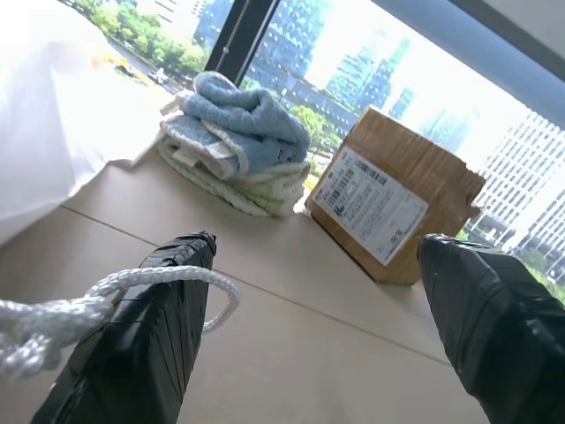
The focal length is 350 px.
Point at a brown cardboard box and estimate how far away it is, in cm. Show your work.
Position in the image: (391, 189)
Edges: (355, 260), (433, 143)
Apparent span = √((433 − 355)² + (260 − 143)²) = 141 px
Actual span ≈ 13.2 cm
Depth = focal length × actual span ÷ apparent span = 350 × 13.2 ÷ 141 = 32.8 cm
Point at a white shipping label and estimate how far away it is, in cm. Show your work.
Position in the image: (380, 212)
Edges: (347, 232), (388, 176)
Apparent span = √((388 − 347)² + (232 − 176)²) = 69 px
Actual span ≈ 6.9 cm
Depth = focal length × actual span ÷ apparent span = 350 × 6.9 ÷ 69 = 35.0 cm
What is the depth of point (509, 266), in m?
0.069
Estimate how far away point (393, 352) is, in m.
0.229
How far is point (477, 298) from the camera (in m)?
0.070
